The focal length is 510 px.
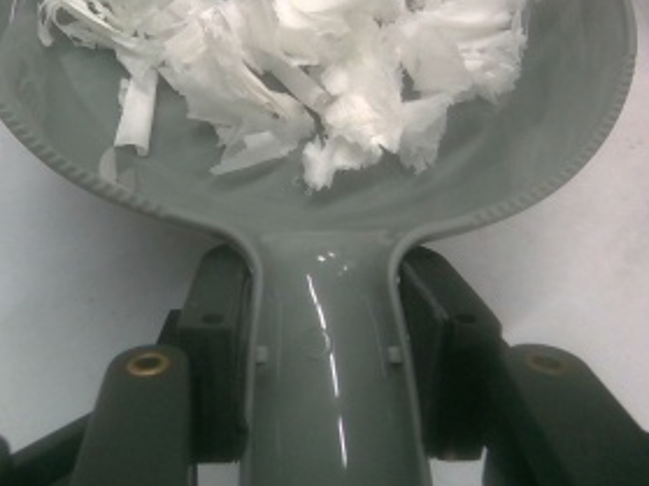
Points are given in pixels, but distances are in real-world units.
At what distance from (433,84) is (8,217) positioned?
13.9 cm

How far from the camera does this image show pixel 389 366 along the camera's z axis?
0.286 ft

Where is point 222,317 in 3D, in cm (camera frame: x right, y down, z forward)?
(-1.6, 1.2, 7.8)

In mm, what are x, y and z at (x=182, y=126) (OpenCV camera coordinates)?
(-41, -34, 144)

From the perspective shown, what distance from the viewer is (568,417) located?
0.063 m

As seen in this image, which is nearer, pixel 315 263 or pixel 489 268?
pixel 315 263

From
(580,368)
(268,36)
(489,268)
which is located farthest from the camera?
(489,268)

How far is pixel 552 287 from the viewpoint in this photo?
0.634 ft

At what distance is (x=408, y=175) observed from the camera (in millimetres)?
143

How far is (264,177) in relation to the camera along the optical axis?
142mm

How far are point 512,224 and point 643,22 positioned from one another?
7.36 inches

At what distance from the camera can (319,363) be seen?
3.41 inches

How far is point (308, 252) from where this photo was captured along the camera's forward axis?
4.04 inches

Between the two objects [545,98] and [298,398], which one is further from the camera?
[545,98]

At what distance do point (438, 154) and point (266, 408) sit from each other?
0.094 metres

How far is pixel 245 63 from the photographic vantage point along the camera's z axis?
13.4 cm

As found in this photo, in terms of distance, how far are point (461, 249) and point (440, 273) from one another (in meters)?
0.103

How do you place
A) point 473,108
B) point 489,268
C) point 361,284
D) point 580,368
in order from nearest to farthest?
point 580,368
point 361,284
point 473,108
point 489,268

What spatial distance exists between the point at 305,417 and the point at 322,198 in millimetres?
71

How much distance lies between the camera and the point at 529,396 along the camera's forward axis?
0.067 metres

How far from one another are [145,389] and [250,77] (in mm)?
91

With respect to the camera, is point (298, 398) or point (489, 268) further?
point (489, 268)

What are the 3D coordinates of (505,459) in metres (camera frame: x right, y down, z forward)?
(0.024, 0.029, 0.070)
